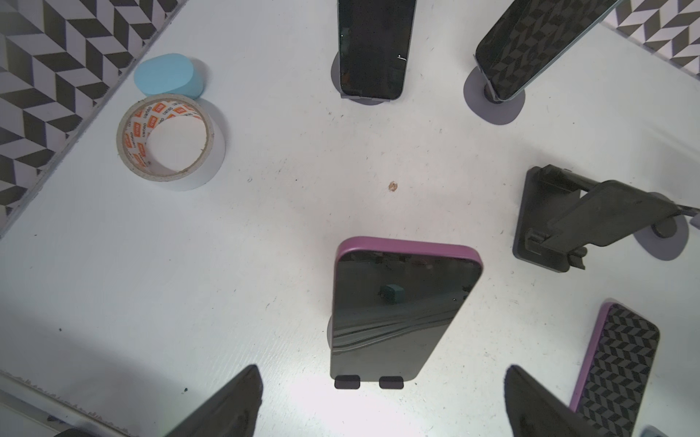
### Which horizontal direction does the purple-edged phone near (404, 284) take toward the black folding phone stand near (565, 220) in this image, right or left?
right

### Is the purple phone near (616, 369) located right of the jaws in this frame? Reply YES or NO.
YES

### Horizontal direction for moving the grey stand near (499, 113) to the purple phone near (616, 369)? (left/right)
right

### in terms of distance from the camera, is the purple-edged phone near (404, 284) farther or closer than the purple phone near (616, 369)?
closer

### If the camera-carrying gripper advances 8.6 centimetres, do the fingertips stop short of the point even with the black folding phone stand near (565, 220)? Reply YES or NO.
YES

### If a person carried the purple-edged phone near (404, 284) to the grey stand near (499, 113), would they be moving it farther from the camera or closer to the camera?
farther

